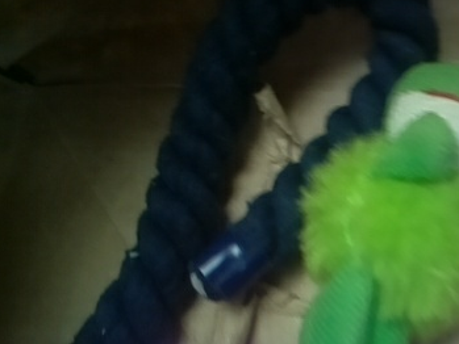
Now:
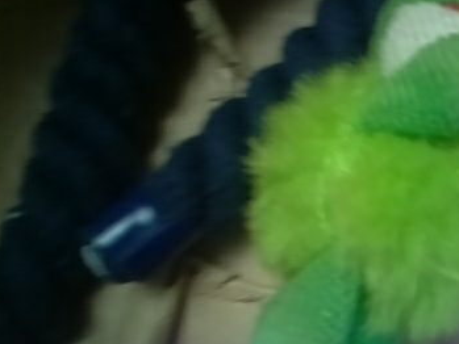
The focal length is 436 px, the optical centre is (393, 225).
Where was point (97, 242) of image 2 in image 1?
[201, 270]
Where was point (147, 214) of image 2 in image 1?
[236, 250]
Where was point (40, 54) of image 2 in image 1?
[138, 131]
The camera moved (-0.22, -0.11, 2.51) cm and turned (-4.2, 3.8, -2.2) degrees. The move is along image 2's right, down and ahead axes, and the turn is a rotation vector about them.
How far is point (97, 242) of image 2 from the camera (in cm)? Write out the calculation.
Same point in image 1: (201, 270)
Lens distortion: too large to triangulate
Depth: about 6.5 cm
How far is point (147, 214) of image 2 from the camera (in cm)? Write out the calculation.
Same point in image 1: (236, 250)
Lens distortion: too large to triangulate
Depth: about 6.5 cm
